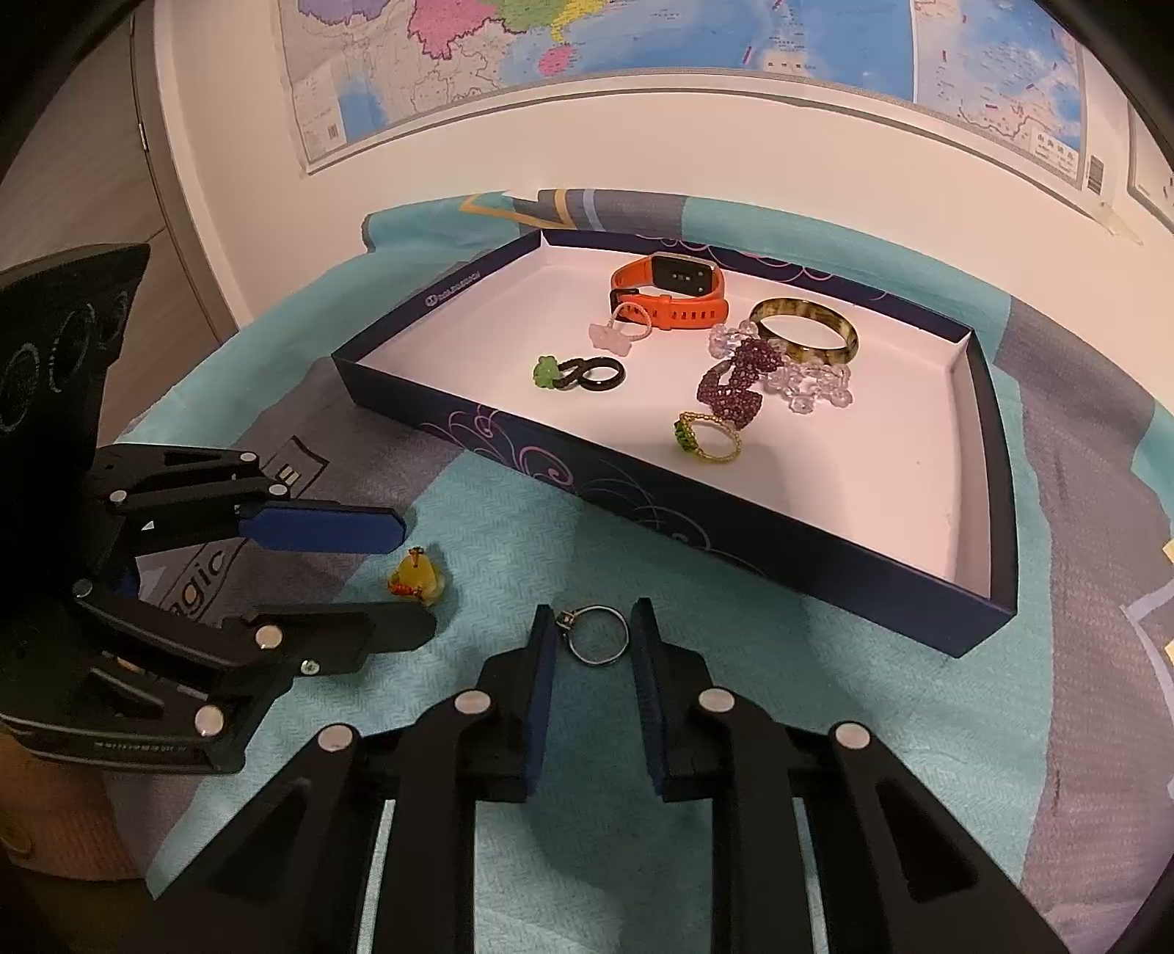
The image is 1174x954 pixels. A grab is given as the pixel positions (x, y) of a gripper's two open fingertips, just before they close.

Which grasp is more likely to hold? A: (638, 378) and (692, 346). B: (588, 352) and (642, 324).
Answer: B

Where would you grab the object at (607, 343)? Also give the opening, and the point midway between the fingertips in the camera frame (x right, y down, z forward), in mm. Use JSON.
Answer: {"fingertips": [[587, 352], [641, 324]], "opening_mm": 37, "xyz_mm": [13, -86, 215]}

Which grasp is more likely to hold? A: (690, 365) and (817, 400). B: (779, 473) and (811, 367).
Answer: A

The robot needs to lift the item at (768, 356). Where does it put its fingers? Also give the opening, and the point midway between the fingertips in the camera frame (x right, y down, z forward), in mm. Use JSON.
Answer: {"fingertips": [[702, 372], [806, 401]], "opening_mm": 48, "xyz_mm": [71, -53, 181]}

